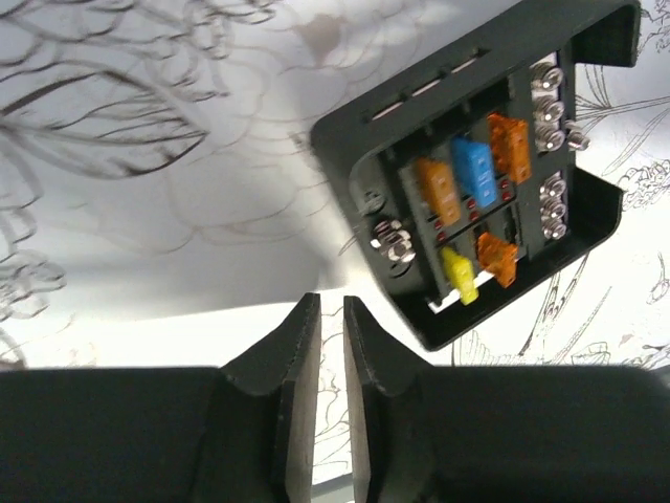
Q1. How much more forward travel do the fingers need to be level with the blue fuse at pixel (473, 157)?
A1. Roughly 0.007 meters.

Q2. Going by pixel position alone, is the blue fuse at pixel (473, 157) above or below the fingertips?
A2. The blue fuse at pixel (473, 157) appears above the fingertips in the photo.

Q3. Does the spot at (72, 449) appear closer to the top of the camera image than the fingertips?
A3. No.

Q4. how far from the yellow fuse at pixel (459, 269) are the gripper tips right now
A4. Looks like 0.051 meters.

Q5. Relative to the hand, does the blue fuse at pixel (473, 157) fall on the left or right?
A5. Right, I think.

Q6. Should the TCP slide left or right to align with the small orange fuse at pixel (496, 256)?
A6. right

